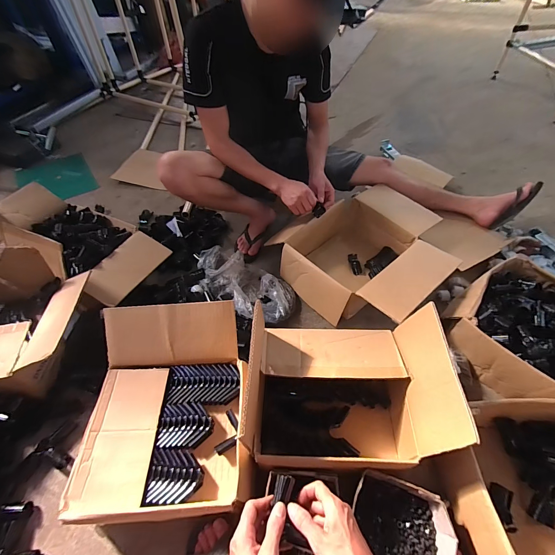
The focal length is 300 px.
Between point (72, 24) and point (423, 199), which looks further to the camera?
point (72, 24)

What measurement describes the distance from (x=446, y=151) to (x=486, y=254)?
0.712m

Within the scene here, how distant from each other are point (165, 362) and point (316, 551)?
46.9 cm

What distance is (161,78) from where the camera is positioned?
2.229 metres

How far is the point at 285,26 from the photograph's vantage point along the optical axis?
0.746 m

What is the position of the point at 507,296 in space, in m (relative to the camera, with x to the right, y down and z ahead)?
(0.586, 0.049, 0.770)

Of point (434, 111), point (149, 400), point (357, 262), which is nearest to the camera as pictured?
point (149, 400)

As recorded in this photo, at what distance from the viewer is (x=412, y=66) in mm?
2092

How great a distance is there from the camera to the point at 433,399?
551mm

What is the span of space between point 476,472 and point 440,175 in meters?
1.055

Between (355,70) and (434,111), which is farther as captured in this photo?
(355,70)

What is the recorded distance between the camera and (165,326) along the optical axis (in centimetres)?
69.4

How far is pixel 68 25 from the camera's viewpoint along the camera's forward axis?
1.859 meters

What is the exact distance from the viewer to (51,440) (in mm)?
697

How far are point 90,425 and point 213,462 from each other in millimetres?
266

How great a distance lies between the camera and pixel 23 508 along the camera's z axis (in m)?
0.625

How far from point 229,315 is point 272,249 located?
44.3cm

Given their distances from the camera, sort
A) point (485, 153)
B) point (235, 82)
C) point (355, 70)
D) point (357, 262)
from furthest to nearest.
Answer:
point (355, 70)
point (485, 153)
point (357, 262)
point (235, 82)

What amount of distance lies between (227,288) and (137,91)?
80.01 inches

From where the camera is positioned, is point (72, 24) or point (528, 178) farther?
point (72, 24)

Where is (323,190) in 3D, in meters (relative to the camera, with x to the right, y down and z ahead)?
(0.146, -0.275, 0.950)

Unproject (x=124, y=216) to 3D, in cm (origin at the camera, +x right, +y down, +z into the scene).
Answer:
(-63.3, -25.1, 124.6)

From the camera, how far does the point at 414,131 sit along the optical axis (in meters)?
1.562
